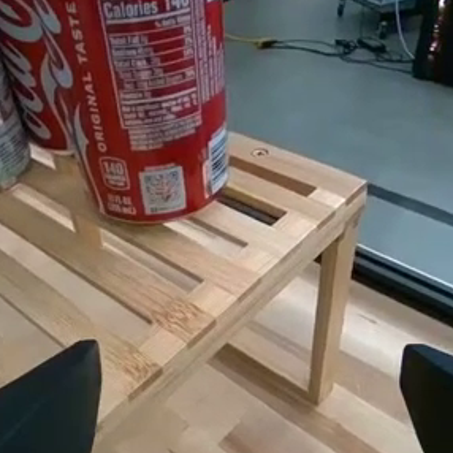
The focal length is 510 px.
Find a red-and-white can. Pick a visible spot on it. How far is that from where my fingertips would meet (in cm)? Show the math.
Where the fingertips would meet: at (265, 361), depth: about 10.9 cm
Red-and-white can: at (140, 41), depth: about 16.5 cm
Forward = object depth - fingertip depth = 16.5 - 10.9 = 5.6 cm
Right of the fingertips: about -3.5 cm
Down from the fingertips: about -9.3 cm
Total distance = sqrt(forward^2 + right^2 + down^2) = sqrt(5.6^2 + (-3.5)^2 + (-9.3)^2) = 11.4 cm
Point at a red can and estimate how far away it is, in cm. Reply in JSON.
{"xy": [18, 49], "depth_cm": 22.9}
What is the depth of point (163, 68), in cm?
17.3
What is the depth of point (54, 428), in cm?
7.9
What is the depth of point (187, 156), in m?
0.20
